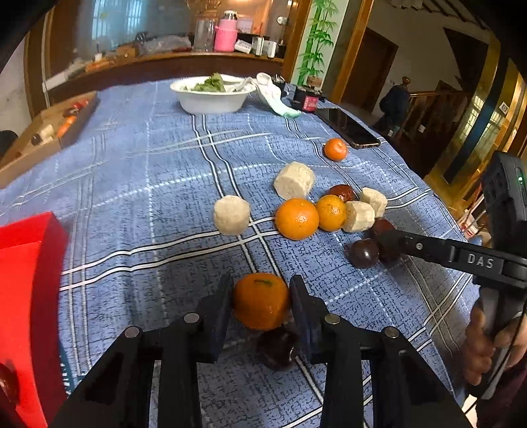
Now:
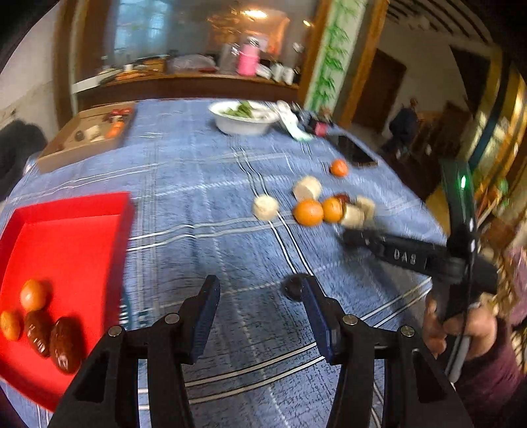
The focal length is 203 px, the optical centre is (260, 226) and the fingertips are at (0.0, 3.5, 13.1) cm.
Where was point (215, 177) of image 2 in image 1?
[165, 173]
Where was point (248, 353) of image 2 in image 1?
out of view
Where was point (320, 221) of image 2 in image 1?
[314, 230]
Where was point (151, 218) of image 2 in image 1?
[83, 241]
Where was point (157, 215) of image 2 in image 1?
[90, 238]
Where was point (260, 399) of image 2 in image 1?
out of view
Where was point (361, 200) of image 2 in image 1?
[369, 193]
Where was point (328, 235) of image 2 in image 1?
[326, 251]
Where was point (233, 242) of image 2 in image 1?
[182, 275]
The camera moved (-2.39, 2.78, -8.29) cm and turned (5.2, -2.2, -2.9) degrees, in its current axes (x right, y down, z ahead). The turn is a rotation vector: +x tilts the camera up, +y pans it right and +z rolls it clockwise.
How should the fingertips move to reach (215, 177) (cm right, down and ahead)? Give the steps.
Match in image 1: (165, 173)
Lens distortion: too large to triangulate
Depth: about 28.5 cm
Right of the camera: about -6.5 cm
Down from the camera: about -7.2 cm
Offset = (right, down, depth) - fingertips = (-6.5, -7.2, 28.5) - (0.0, 3.5, 13.1) = (-6.5, -10.7, 15.4) cm
Between the fingers? no
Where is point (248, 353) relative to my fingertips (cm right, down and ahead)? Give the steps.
Match in image 1: out of view, so can't triangulate
Depth: about 14.0 cm
Right of the camera: about -0.9 cm
Down from the camera: about 10.2 cm
Offset = (right, down, depth) - fingertips = (-0.9, 10.2, 14.0) - (0.0, 3.5, 13.1) = (-0.9, 6.7, 0.9) cm
Between the fingers? no
